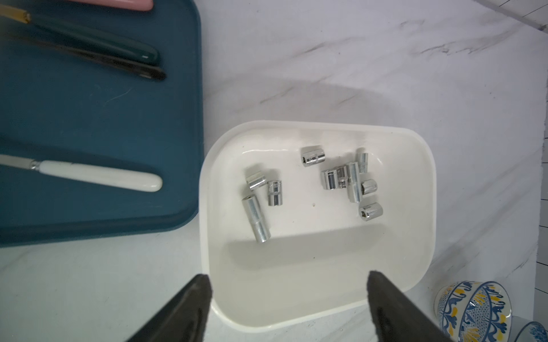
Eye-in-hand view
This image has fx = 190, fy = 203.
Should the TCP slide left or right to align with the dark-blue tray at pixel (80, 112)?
Left
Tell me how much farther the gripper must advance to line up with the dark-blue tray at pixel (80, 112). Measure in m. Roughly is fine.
0.11 m
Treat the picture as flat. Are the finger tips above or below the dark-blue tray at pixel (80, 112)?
Below
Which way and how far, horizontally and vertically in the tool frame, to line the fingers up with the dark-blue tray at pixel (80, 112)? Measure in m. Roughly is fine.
Left: 0.17 m / up: 0.06 m
